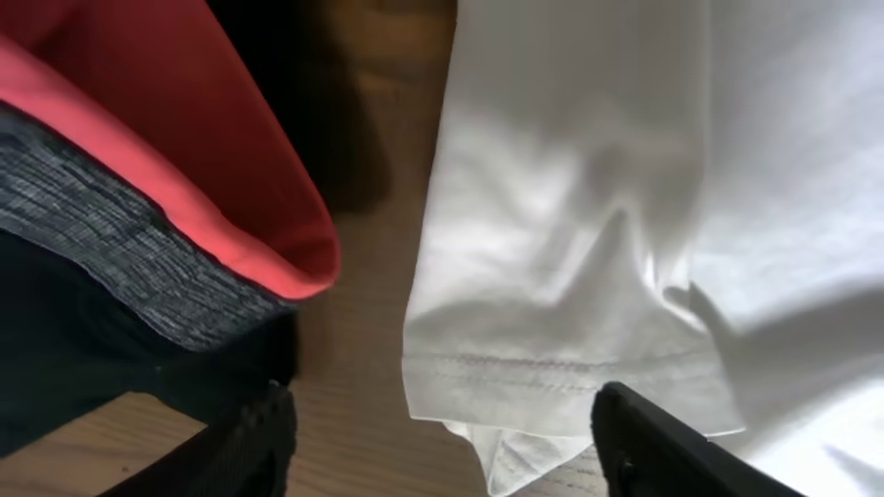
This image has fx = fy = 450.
Along the approach vector, what's the offset from the TCP to the white cloth located at column 554, row 308 in cm? Roughly is fine.
5

Is the white cloth located at column 554, row 308 leftward or rightward of the gripper?
right

